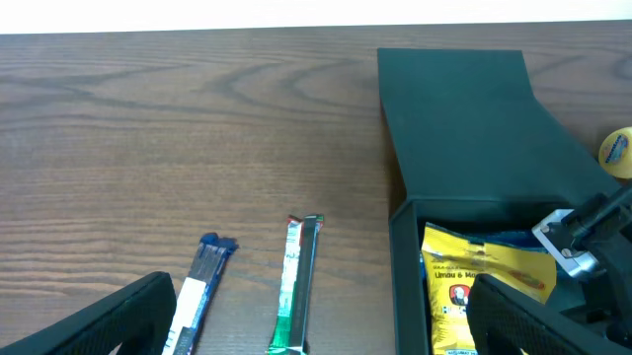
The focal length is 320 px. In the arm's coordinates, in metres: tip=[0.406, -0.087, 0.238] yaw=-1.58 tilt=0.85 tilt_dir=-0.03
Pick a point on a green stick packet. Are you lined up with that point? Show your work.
Green stick packet: pixel (298, 287)
Going straight down, the gripper lands at: (310, 304)
Error right in the image ≈ -0.012 m
Error up in the image ≈ 0.016 m
Image right, in the arm's axes = (cos(yaw), sin(yaw)) = (cos(-1.58), sin(-1.58)) = (-0.009, -1.000)
Image up, in the arm's axes = (-sin(yaw), cos(yaw)) = (1.000, -0.009)
Move = error right × image right + error up × image up = -0.012 × (-0.009, -1.000) + 0.016 × (1.000, -0.009) = (0.016, 0.012) m
Goal = tip + move = (0.406, -0.087) + (0.016, 0.012) = (0.422, -0.075) m
Length of the move = √(0.016² + 0.012²) = 0.02000 m
Lined up (within 0.02 m)? 0.02000 ≥ 0.02, so no
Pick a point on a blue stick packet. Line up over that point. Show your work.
Blue stick packet: pixel (199, 287)
Going straight down, the gripper lands at: (310, 304)
Error right in the image ≈ -0.107 m
Error up in the image ≈ 0.015 m
Image right, in the arm's axes = (cos(yaw), sin(yaw)) = (cos(-1.58), sin(-1.58)) = (-0.009, -1.000)
Image up, in the arm's axes = (-sin(yaw), cos(yaw)) = (1.000, -0.009)
Move = error right × image right + error up × image up = -0.107 × (-0.009, -1.000) + 0.015 × (1.000, -0.009) = (0.016, 0.107) m
Goal = tip + move = (0.406, -0.087) + (0.016, 0.107) = (0.422, 0.020) m
Length of the move = √(0.016² + 0.107²) = 0.108 m
Lined up before moving (within 0.02 m)? 0.108 ≥ 0.02, so no
